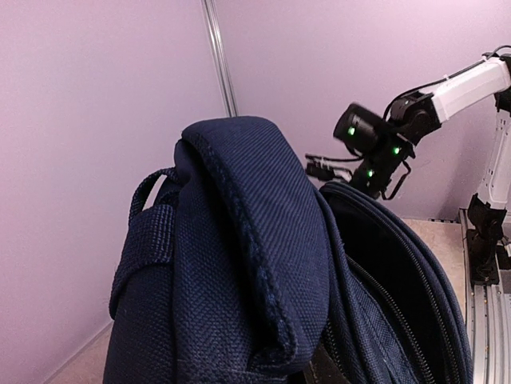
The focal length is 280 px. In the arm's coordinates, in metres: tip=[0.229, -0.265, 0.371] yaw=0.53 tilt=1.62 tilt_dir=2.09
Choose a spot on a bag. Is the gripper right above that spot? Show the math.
Bag: at (240, 286)
Going straight down, the gripper lands at: (259, 332)
Error right in the image ≈ 0.003 m
Error up in the image ≈ -0.016 m (measured parallel to the ground, though from here the point appears above the landing spot)
Image right, in the arm's axes = (cos(yaw), sin(yaw)) = (cos(0.53), sin(0.53)) = (0.863, 0.506)
Image up, in the arm's axes = (-sin(yaw), cos(yaw)) = (-0.506, 0.863)
Move = error right × image right + error up × image up = 0.003 × (0.863, 0.506) + (-0.016) × (-0.506, 0.863) = (0.011, -0.012) m
Goal = tip + move = (0.229, -0.265) + (0.011, -0.012) = (0.240, -0.277) m
Length of the move = √(0.011² + (-0.012)²) = 0.016 m
Lined up (within 0.02 m)? 0.016 < 0.02, so yes
